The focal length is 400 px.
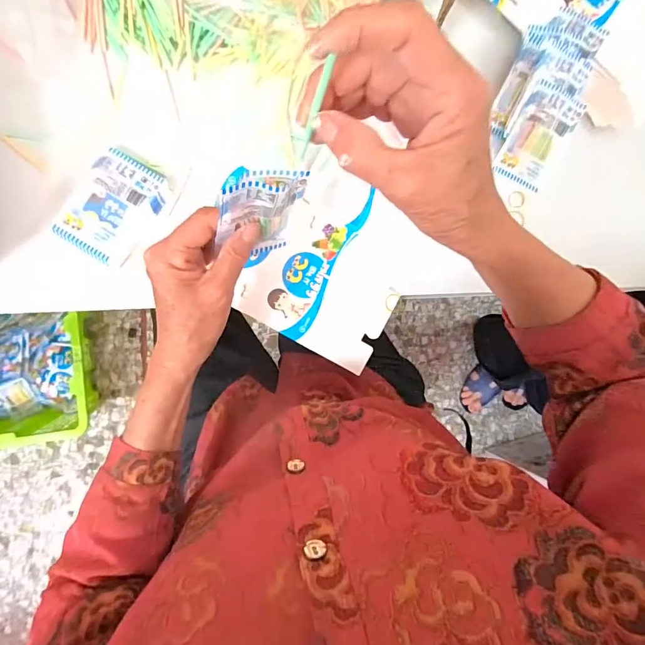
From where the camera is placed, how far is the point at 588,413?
0.939ft

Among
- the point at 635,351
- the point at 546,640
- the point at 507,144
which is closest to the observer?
the point at 546,640

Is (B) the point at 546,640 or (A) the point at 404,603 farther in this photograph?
(A) the point at 404,603

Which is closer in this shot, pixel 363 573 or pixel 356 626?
pixel 356 626

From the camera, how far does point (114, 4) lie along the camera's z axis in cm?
41.8

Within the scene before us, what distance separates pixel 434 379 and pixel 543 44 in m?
0.841

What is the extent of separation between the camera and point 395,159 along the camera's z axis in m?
0.190

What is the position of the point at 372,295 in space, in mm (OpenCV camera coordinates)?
(56, -29, 445)

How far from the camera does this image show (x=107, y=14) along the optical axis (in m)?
0.422

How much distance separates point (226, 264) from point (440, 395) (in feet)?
3.132

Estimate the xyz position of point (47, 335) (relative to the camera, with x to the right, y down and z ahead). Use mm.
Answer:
(-645, 32, 943)

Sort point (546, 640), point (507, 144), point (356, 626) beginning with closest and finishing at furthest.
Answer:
point (546, 640), point (356, 626), point (507, 144)

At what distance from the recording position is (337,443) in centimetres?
35.2

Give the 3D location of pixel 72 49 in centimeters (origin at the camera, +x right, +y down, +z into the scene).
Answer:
(-26.0, -28.3, 41.8)

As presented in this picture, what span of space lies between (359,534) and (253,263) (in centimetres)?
28.6

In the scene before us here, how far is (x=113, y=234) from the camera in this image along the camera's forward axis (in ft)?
1.339

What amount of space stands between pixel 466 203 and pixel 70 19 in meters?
0.475

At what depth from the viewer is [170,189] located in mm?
424

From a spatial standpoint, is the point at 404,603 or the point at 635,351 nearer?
the point at 404,603

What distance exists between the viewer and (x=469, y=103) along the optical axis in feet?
0.578

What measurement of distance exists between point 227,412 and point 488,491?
0.340m

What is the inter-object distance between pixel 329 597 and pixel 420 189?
0.225 meters

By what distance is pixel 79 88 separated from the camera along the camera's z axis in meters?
0.419
